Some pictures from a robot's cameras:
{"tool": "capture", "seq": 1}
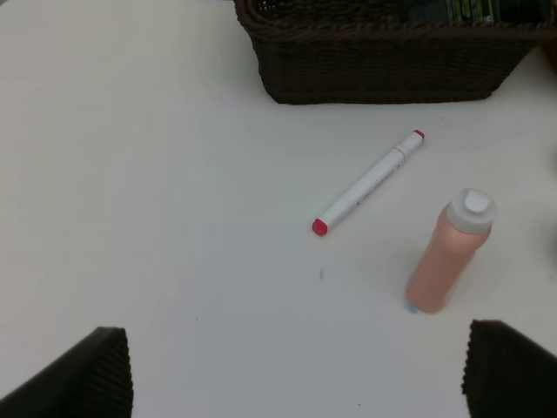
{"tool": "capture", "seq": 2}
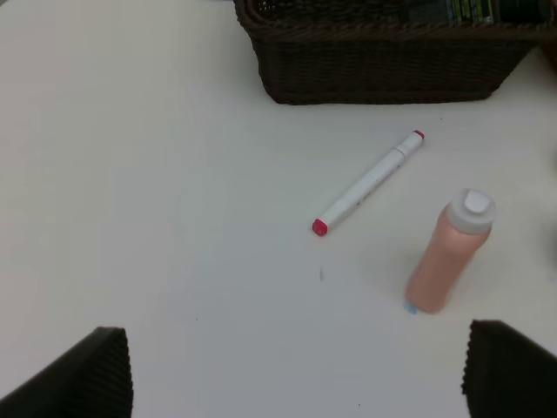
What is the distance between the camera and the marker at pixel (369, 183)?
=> 46.3 cm
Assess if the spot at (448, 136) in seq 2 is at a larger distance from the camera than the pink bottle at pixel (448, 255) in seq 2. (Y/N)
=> Y
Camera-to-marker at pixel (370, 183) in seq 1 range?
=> 45.9 cm
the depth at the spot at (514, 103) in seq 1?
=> 53.4 cm
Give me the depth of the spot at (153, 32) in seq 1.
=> 53.1 cm
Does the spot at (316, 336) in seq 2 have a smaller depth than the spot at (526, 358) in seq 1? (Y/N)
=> N
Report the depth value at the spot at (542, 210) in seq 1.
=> 48.1 cm
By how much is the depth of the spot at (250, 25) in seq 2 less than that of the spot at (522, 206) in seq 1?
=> 7.3 cm
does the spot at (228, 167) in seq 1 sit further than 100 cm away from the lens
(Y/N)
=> N
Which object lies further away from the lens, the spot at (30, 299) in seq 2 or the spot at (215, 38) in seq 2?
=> the spot at (215, 38) in seq 2
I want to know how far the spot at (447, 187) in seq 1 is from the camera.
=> 47.9 cm
